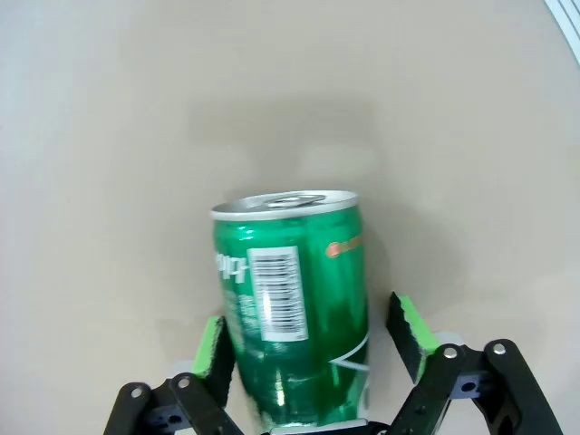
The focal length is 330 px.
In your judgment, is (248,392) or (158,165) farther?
(158,165)

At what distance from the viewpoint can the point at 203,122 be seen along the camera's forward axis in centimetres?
13.5

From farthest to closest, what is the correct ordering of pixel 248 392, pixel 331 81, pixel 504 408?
pixel 331 81 > pixel 248 392 > pixel 504 408

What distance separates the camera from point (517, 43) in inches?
4.75

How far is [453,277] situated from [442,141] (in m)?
0.06

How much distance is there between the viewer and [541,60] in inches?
4.76

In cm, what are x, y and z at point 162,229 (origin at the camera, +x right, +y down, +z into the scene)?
(-6.0, 0.3, 14.5)

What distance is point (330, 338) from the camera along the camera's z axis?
9.8 centimetres

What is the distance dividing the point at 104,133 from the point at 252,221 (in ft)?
0.33

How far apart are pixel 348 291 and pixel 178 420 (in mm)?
73

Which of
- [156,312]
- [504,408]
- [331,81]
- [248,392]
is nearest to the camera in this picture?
[504,408]

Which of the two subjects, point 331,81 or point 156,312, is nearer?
point 331,81

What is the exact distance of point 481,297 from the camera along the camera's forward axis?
145 millimetres

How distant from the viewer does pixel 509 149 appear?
5.17 inches

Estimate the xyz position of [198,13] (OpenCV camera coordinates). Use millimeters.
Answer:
(-43, -97, 126)

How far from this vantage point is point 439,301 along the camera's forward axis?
5.74 inches

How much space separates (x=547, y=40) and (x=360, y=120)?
4.93 inches

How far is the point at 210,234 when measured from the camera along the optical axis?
144 millimetres

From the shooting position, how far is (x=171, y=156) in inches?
5.46

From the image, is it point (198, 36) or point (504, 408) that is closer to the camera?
point (504, 408)

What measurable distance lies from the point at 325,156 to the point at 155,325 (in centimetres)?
11.9

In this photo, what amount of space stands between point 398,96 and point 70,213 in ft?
0.56

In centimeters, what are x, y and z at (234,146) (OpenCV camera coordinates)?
(-2.4, -3.3, 13.7)
